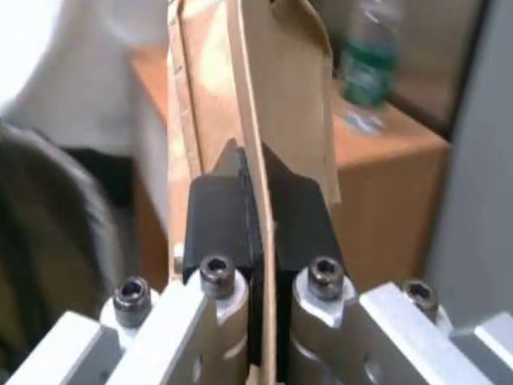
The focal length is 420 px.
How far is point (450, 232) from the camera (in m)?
0.561
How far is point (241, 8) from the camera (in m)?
0.128
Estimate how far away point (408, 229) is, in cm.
56.0
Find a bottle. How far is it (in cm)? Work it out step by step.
Position in the image: (373, 40)
Endpoints: (351, 14), (400, 25)
Size in pixels = √((400 - 351)² + (25 - 14)²) = 50 px
Real size ≈ 5.8 cm
Depth = focal length × real size / size in pixels = 420 × 5.8 / 50 = 48.7 cm
